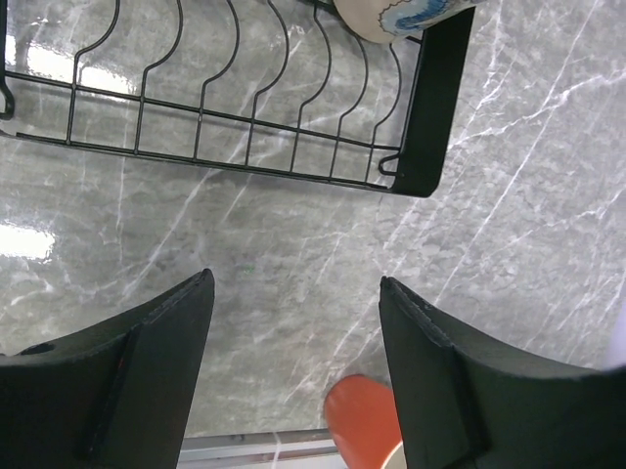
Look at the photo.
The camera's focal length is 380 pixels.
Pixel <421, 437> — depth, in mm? 93 mm
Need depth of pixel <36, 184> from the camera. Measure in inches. 9.2 in
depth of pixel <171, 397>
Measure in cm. 10.7 cm
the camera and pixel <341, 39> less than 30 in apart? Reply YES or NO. YES
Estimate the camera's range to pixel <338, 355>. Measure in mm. 381 mm
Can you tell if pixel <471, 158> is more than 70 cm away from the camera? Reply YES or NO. NO
